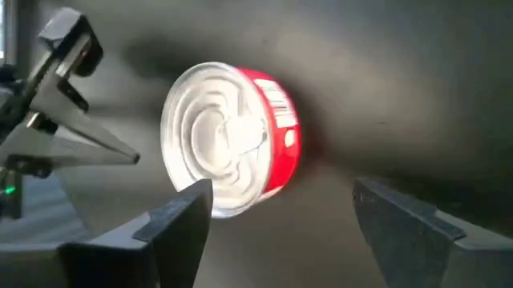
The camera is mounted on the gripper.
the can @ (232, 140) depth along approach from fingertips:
39 millimeters
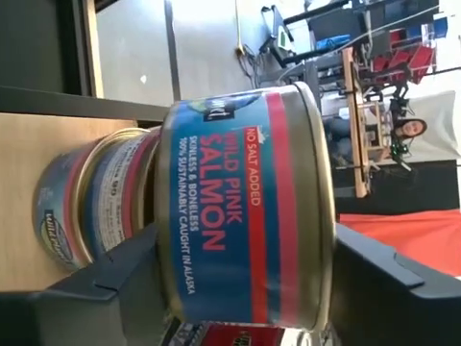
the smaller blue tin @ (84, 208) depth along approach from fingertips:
26 millimeters
